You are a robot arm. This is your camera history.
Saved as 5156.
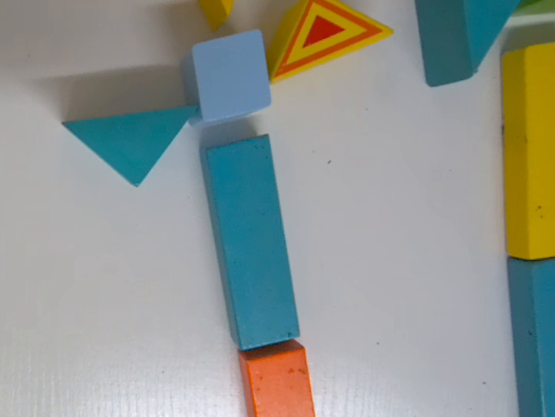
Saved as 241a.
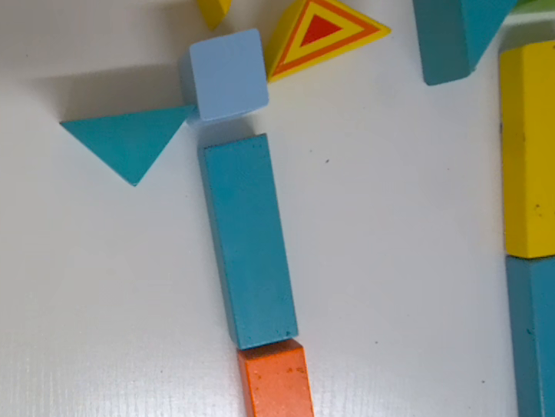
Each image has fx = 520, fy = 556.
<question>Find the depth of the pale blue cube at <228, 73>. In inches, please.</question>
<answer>8.7</answer>
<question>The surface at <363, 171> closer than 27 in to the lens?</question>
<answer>yes</answer>
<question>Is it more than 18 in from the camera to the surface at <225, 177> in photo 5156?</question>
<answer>no</answer>
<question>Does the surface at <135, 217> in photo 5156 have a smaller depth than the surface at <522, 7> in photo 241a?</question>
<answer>yes</answer>
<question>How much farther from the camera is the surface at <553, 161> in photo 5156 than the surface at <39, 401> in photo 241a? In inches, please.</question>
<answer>2.5</answer>
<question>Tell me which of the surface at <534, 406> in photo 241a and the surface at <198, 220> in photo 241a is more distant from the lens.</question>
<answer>surface at <534, 406> in photo 241a</answer>
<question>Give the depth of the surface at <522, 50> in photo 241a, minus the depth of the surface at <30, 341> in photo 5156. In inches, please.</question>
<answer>2.3</answer>
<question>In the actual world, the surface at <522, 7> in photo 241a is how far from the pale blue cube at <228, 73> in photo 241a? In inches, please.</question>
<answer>5.4</answer>
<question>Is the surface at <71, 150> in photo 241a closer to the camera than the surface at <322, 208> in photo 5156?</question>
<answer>yes</answer>
